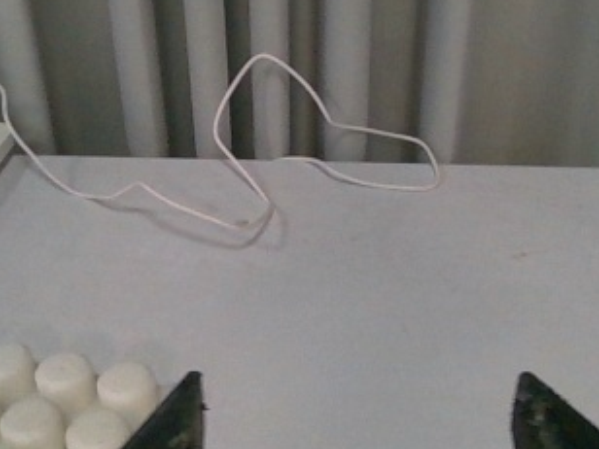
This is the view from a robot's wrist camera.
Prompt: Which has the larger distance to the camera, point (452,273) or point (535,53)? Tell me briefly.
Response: Point (535,53) is more distant.

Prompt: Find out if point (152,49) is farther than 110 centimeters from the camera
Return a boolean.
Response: False

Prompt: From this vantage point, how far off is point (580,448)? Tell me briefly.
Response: The depth is 8.3 centimeters.

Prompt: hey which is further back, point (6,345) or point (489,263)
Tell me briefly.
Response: Probably point (489,263).

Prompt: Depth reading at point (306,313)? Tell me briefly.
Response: It's roughly 43.1 centimeters from the lens.

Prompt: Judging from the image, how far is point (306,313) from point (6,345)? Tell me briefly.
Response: Somewhere around 15.7 centimeters.

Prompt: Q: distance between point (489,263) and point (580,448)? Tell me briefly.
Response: Around 39.8 centimeters.

